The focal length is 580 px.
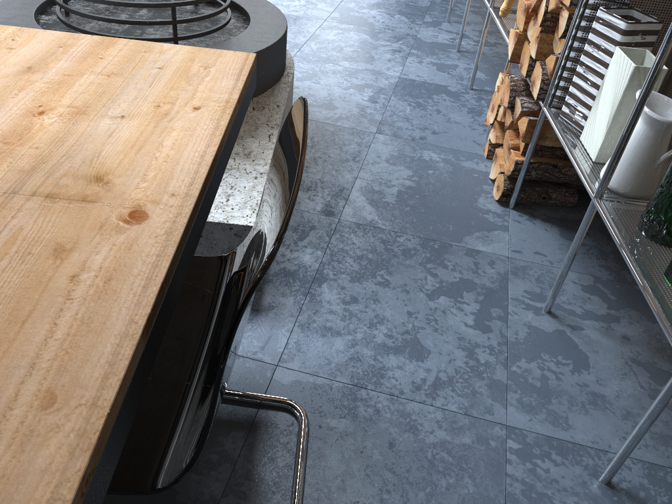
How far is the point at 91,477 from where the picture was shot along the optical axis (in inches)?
20.4

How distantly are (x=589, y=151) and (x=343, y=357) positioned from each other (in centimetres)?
94

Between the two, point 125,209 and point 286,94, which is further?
point 286,94

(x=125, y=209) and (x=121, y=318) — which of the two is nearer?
(x=121, y=318)

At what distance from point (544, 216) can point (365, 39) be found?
1891mm

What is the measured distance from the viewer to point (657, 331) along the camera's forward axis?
1.78 meters

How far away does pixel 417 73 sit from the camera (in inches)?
126

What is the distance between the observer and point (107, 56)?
119 centimetres

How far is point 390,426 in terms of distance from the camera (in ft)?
4.65

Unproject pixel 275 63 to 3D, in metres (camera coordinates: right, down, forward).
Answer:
(-0.23, -0.73, 2.25)

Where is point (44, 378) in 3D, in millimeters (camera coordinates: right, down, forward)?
(-285, 125, 568)

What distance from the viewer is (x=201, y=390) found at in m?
0.91

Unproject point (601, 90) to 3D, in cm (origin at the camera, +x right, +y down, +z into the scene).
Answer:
(77, -46, 168)

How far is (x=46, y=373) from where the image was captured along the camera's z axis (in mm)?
574

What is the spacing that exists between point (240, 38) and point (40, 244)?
1.67 meters

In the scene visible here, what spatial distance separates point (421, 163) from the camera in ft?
7.99

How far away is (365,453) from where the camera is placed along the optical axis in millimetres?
1353

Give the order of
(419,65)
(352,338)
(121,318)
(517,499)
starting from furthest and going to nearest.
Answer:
(419,65) > (352,338) > (517,499) > (121,318)

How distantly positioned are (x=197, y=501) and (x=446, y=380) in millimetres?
691

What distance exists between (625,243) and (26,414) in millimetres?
1290

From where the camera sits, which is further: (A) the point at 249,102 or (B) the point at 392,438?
(B) the point at 392,438

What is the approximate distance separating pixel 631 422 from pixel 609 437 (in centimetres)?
9

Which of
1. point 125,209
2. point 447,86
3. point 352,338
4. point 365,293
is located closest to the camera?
point 125,209
